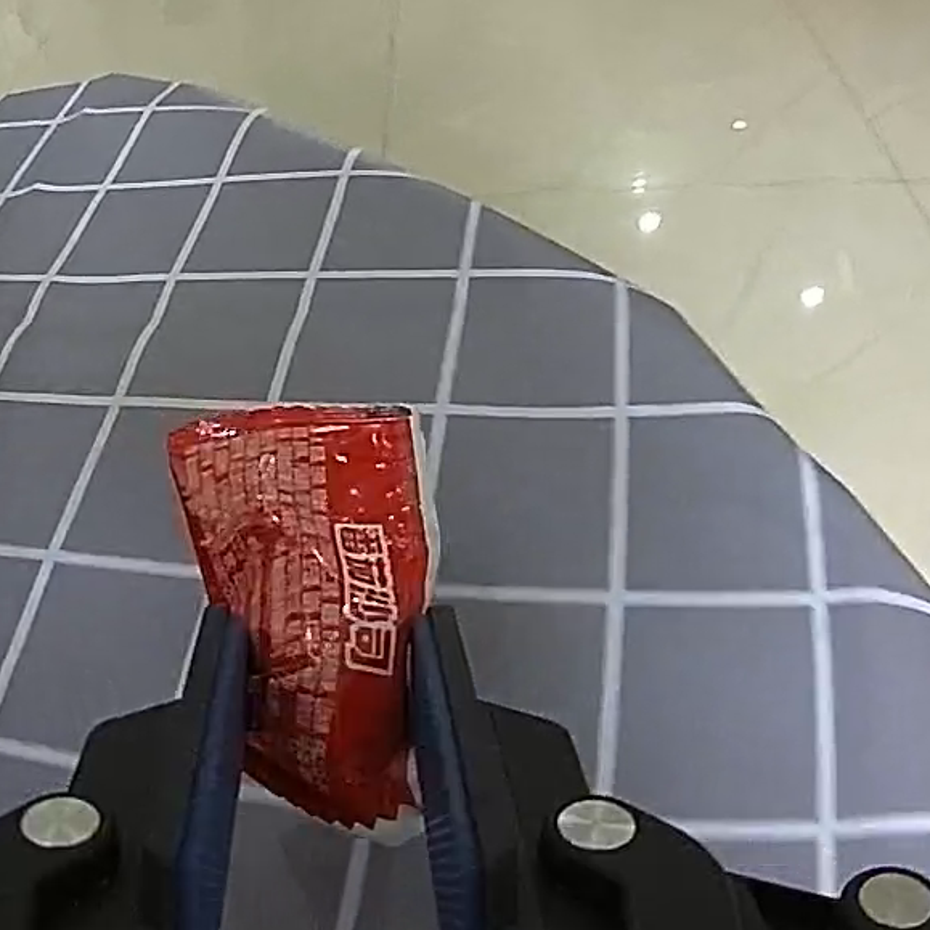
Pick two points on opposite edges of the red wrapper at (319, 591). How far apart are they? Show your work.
Real size ≈ 5.8 cm
Opposite edges: (285, 409), (364, 824)
Size in the image = sqrt((364 - 285)^2 + (824 - 409)^2) = 422 px
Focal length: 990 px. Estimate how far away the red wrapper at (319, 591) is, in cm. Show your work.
Distance = focal length * real size / size in the image = 990 * 5.8 / 422 = 13.6 cm
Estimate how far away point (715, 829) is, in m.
0.12
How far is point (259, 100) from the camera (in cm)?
166.6
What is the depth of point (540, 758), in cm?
9.4
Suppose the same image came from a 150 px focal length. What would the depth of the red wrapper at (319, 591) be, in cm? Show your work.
Distance = focal length * real size / size in the image = 150 * 5.8 / 422 = 2.1 cm
